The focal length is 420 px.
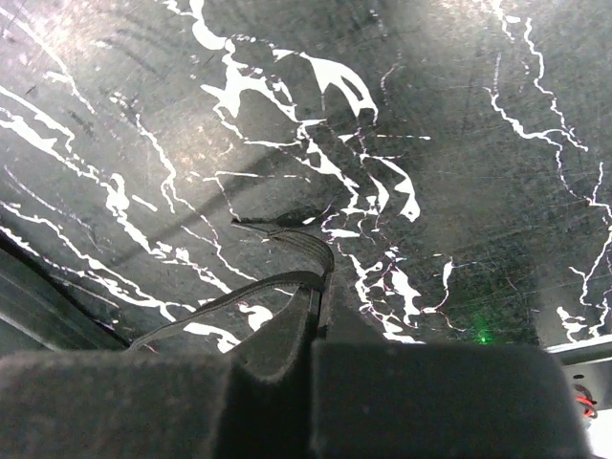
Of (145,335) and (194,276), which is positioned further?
(145,335)

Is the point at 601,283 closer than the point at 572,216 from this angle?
No

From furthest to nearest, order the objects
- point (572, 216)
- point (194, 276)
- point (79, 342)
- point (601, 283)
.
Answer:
point (79, 342), point (194, 276), point (601, 283), point (572, 216)

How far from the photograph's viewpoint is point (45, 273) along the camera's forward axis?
24.5 cm

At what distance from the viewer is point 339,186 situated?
0.556ft

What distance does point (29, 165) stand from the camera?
0.616 ft

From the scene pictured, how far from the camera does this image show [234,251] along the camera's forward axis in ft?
0.682

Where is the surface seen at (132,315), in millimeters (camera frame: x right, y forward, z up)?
(-106, 264, -53)

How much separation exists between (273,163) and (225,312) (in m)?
0.115

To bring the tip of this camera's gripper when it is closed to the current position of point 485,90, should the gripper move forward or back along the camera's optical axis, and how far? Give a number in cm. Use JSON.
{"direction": "back", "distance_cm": 1.8}

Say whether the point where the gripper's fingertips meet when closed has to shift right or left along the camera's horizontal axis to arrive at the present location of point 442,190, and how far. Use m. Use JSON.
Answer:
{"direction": "right", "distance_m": 0.048}

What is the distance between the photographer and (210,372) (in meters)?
0.034

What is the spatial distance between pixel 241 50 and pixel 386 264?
11.4 cm

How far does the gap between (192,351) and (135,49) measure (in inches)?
8.03

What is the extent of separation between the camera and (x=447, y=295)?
0.679 ft

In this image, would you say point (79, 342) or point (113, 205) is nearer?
point (113, 205)

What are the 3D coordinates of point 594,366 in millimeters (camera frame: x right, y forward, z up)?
(171, 228, -82)

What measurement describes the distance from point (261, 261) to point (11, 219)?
123mm

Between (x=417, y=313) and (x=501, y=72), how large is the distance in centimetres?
13.6

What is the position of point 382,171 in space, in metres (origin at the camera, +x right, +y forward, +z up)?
(0.030, 0.160, 0.023)

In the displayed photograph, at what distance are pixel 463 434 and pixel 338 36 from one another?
0.124 metres

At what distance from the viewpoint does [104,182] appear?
0.187 metres

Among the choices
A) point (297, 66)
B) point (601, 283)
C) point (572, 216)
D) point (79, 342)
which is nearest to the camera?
point (297, 66)

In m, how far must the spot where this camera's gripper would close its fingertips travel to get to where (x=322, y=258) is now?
0.050

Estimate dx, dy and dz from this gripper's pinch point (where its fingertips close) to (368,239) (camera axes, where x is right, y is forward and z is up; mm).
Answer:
(22, 38, 15)

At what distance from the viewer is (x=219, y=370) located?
3.6 centimetres

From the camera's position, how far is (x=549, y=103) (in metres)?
0.130
